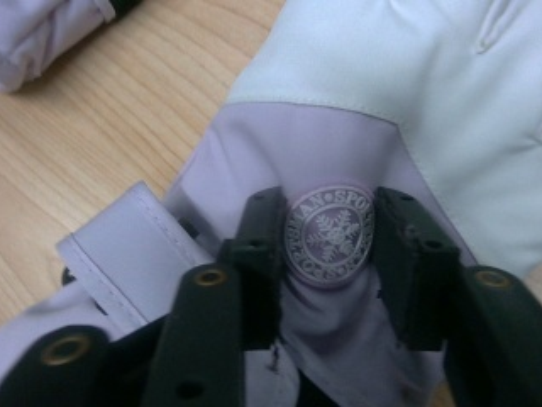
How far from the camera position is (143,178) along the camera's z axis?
0.488ft

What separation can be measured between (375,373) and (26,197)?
0.147m

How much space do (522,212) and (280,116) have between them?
0.071m

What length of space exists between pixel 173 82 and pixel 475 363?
14.9cm

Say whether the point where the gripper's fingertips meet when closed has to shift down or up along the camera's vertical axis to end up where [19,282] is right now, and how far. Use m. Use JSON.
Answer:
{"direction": "down", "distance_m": 0.021}

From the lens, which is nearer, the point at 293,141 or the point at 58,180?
the point at 293,141

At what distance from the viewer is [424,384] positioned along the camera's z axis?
0.089 meters

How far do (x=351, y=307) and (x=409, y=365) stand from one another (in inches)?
0.78

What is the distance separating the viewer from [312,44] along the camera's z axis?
9.6 cm

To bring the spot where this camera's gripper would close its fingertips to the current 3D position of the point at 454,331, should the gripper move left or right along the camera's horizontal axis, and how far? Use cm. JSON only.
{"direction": "right", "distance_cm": 1.9}

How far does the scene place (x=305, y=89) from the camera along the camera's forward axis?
9.5 cm

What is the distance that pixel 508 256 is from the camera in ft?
0.319

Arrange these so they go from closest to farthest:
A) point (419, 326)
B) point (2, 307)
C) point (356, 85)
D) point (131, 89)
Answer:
1. point (419, 326)
2. point (356, 85)
3. point (2, 307)
4. point (131, 89)

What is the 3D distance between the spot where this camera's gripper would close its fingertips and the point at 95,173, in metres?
0.098

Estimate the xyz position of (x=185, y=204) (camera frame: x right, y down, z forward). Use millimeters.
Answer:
(-26, 0, 115)

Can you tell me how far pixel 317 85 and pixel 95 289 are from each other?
7.6 cm

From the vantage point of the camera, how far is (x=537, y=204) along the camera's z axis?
0.310ft

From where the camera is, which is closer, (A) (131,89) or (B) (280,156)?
(B) (280,156)

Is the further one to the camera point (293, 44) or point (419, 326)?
point (293, 44)

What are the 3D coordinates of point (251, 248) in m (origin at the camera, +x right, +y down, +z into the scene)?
(-0.004, 0.009, 0.073)

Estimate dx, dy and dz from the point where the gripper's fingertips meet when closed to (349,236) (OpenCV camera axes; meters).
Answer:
(0.006, 0.000, -0.015)

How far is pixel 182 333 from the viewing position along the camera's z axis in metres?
0.058

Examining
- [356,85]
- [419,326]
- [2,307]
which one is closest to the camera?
[419,326]

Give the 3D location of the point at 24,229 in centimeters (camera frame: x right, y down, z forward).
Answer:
(-9.7, 1.0, 15.0)

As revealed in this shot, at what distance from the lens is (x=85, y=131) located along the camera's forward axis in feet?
0.522

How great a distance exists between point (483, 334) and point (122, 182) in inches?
5.32

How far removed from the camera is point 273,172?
10.0cm
